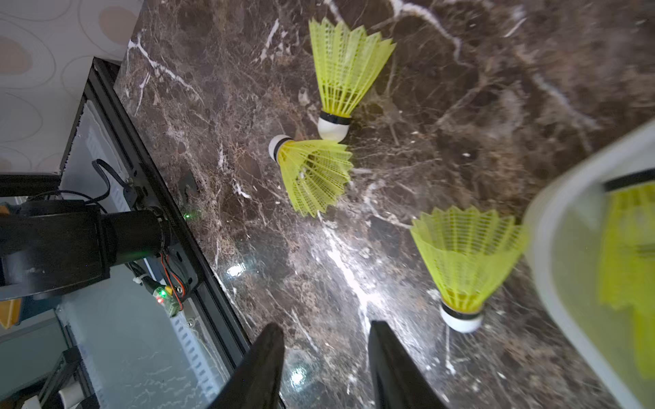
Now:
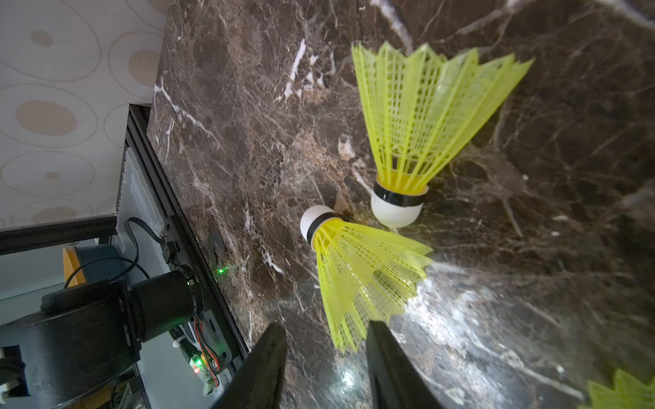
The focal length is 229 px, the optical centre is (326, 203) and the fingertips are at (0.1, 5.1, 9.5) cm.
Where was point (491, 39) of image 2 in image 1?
[386, 34]
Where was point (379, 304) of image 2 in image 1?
[320, 200]
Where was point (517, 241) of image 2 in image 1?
[396, 148]
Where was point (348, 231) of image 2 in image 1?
[300, 147]
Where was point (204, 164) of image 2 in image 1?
[180, 114]
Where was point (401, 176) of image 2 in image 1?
[334, 102]
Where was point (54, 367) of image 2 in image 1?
[48, 257]
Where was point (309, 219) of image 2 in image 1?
[274, 143]
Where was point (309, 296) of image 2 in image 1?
[271, 211]
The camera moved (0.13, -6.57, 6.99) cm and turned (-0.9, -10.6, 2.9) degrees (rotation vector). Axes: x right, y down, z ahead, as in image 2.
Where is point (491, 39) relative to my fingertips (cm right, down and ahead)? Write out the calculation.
Same point in image 1: (386, 34)
Lens distortion: small
Without the rotation = (386, 34) rotated by (0.9, 10.6, -2.9) degrees = (425, 13)
Disparity in x = 425 - 491 = -66 px
Pixels from centre = 425 - 326 = 99 px
Depth = (focal length * move right - pixels from centre * move ahead) / disparity = (229 * 0.13 - 99 * 6.99) / (-66) = (29.77 - 692.01) / (-66) = -662.24 / (-66) = 10.0 cm
Right of the camera: about 7.2 cm
Down from the camera: about -6.7 cm
Offset = (right, down, depth) - fingertips = (7.2, -6.7, 10.0) - (0.1, 5.1, 9.5) = (7.1, -11.8, 0.5) cm
Would the fingertips close on that exact spot? no
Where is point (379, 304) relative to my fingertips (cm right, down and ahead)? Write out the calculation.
Same point in image 1: (320, 200)
Lens distortion: small
Without the rotation = (320, 200) rotated by (0.9, 10.6, -2.9) degrees = (362, 196)
Disparity in y = 196 - 304 = -108 px
Pixels from centre = 196 - 203 = -7 px
Depth = (focal length * move down - pixels from centre * move ahead) / disparity = (229 * (-6.57) - (-7) * 6.99) / (-108) = (-1504.53 - (-48.93)) / (-108) = -1455.6 / (-108) = 13.5 cm
Right of the camera: about 3.1 cm
Down from the camera: about 5.5 cm
Offset = (right, down, depth) - fingertips = (3.1, 5.5, 13.5) - (0.1, 5.1, 9.5) = (3.0, 0.4, 4.0) cm
Would the fingertips close on that exact spot? no
